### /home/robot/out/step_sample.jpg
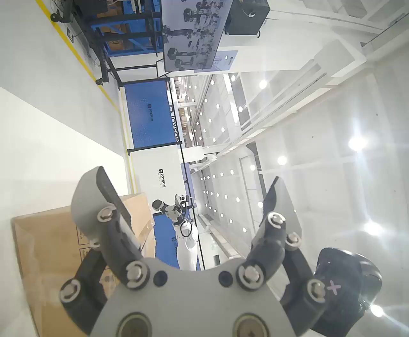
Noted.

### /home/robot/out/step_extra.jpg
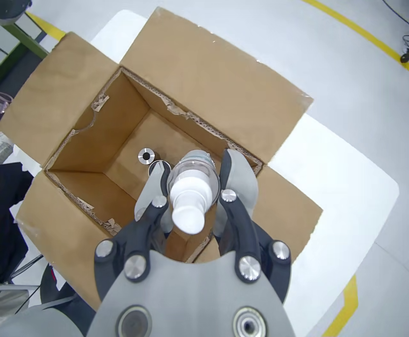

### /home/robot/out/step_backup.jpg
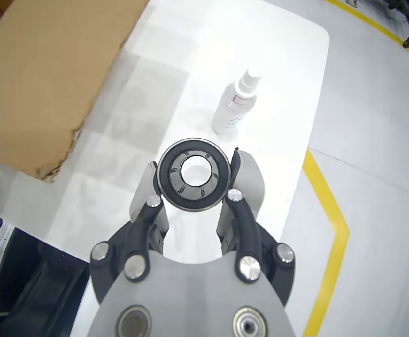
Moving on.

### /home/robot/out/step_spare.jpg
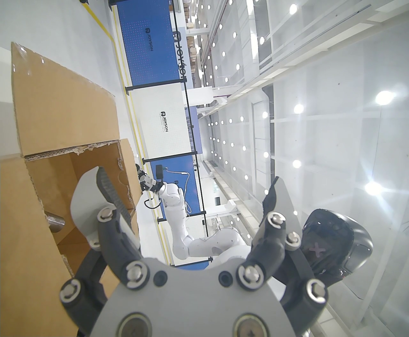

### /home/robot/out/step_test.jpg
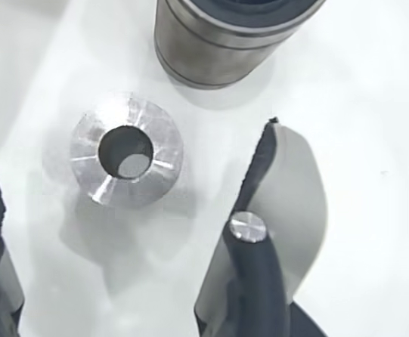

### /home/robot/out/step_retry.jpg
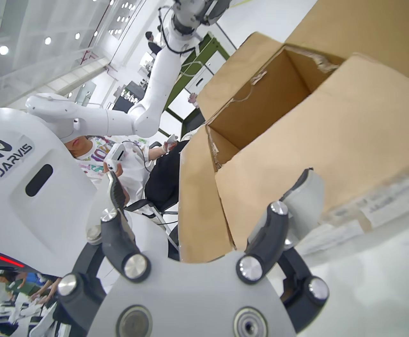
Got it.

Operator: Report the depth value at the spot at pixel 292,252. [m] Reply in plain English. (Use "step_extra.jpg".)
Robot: The spot at pixel 292,252 lies at roughly 0.22 m from the camera.
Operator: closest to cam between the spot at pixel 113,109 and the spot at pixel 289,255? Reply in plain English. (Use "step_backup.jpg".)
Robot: Looking at the spot at pixel 113,109 and the spot at pixel 289,255, what sits nearer the lens is the spot at pixel 289,255.
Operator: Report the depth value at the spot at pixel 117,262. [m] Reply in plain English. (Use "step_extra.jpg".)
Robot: The spot at pixel 117,262 is at a depth of 0.07 m.
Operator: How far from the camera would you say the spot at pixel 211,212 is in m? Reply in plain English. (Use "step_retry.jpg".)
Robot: Relative to the camera, the spot at pixel 211,212 sits at a depth of 0.23 m.
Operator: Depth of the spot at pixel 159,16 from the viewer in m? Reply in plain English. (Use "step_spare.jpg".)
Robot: The distance between the lens and the spot at pixel 159,16 is 2.42 m.
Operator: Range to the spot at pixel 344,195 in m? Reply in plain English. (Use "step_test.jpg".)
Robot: Along the camera's viewing axis, the spot at pixel 344,195 is 0.18 m out.
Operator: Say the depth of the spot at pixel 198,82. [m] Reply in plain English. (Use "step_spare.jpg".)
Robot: The z-distance from the camera to the spot at pixel 198,82 is 8.50 m.
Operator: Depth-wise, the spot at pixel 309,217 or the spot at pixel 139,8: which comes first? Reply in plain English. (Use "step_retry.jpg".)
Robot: Of the spot at pixel 309,217 and the spot at pixel 139,8, nearest the camera position is the spot at pixel 309,217.
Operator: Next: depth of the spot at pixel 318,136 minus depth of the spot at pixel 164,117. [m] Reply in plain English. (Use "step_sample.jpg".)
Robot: The distance from the camera to the spot at pixel 318,136 exceeds that to the spot at pixel 164,117 by 0.54 m.
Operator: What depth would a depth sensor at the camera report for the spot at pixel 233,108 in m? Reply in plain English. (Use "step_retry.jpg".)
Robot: The picture puts the spot at pixel 233,108 at a depth of 0.37 m.
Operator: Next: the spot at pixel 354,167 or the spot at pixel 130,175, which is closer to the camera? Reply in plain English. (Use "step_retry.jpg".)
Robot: Looking at the spot at pixel 354,167 and the spot at pixel 130,175, the camera sits closer to the spot at pixel 354,167.
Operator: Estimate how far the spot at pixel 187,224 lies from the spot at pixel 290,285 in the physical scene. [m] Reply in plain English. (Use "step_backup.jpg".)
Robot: The distance of the spot at pixel 290,285 from the spot at pixel 187,224 is about 0.20 m.
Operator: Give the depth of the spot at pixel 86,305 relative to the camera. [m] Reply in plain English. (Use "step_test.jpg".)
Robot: The estimated depth of the spot at pixel 86,305 from the camera is 0.16 m.
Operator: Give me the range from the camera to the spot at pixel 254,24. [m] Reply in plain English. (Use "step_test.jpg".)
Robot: The spot at pixel 254,24 appears at a camera distance of 0.10 m.
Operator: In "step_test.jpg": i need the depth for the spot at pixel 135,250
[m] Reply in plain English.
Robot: Looking through the camera, the spot at pixel 135,250 is about 0.17 m away.
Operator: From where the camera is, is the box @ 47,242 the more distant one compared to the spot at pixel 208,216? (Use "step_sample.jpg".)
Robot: Nope.
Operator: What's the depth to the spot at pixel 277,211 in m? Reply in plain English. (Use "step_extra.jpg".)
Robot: Measured from the camera, the spot at pixel 277,211 is 0.22 m away.
